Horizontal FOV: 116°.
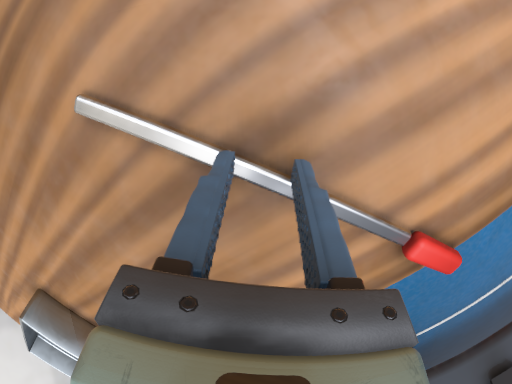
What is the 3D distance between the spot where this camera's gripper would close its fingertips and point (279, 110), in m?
0.039

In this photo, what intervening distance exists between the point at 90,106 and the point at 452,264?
0.361m

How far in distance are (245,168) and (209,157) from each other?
2.6cm

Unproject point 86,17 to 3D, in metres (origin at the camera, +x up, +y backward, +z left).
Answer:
(0.127, -0.124, 0.123)

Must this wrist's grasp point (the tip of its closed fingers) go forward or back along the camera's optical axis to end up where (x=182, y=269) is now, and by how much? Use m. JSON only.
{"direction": "back", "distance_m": 0.095}

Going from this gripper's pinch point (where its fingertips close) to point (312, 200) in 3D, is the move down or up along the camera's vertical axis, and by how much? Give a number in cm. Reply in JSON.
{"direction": "down", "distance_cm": 2.1}

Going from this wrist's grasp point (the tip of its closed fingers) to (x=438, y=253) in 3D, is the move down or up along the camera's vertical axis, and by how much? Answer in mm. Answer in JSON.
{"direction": "down", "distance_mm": 76}

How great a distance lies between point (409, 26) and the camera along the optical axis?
121 mm

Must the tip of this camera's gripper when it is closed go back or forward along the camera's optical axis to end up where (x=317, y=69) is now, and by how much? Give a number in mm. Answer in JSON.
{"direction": "back", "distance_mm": 22}

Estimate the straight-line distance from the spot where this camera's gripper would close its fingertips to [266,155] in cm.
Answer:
1.5

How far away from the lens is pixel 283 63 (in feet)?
0.474

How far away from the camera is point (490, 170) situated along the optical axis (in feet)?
0.554

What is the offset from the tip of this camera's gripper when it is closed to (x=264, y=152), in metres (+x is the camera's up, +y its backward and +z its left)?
(0.011, -0.010, -0.001)

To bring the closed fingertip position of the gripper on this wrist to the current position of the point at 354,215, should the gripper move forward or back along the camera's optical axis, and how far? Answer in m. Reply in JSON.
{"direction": "forward", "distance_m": 0.023}

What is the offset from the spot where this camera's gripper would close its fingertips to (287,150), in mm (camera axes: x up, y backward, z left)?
(12, -9, -17)

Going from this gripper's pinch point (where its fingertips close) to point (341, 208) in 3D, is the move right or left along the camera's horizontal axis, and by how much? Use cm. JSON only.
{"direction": "right", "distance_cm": 6.1}

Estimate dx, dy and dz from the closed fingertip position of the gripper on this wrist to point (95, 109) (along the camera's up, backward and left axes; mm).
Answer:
(43, 14, 122)

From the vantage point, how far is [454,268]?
0.680ft

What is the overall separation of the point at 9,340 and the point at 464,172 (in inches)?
118.09

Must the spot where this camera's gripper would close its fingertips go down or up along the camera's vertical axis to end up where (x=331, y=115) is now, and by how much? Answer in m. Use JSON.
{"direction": "up", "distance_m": 0.034}
